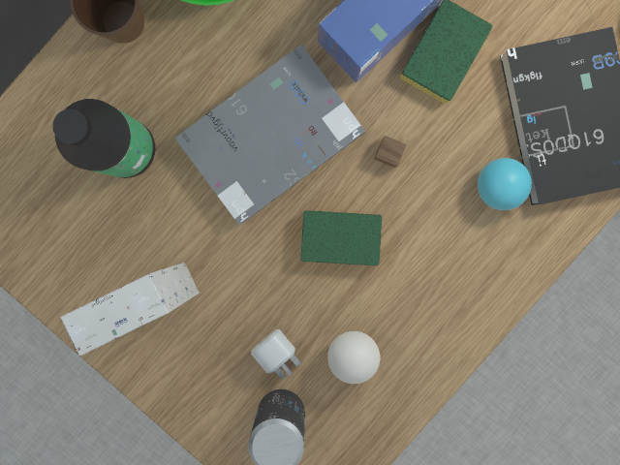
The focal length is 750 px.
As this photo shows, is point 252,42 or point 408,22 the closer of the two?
point 408,22

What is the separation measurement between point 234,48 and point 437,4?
0.748ft

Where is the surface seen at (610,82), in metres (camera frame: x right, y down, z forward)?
(0.325, -0.162, 0.806)

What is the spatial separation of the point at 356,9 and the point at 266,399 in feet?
1.38

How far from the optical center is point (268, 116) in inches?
31.95

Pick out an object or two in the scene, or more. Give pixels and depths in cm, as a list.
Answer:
- bottle [103,139]: 67.8 cm
- can [278,429]: 70.7 cm

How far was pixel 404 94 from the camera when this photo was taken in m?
0.84

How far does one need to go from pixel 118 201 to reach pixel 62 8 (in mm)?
359

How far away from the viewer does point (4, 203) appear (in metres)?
0.84

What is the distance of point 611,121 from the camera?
807mm

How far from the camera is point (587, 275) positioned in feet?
5.77

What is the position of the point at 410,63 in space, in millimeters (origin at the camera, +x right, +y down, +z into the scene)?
(108, -183, 807)

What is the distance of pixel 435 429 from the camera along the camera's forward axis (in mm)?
1765

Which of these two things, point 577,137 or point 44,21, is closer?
point 577,137

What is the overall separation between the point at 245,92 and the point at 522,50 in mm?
303

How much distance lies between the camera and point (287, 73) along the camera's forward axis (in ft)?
2.66

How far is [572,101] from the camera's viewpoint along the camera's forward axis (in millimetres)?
807

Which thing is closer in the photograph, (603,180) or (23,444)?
(603,180)
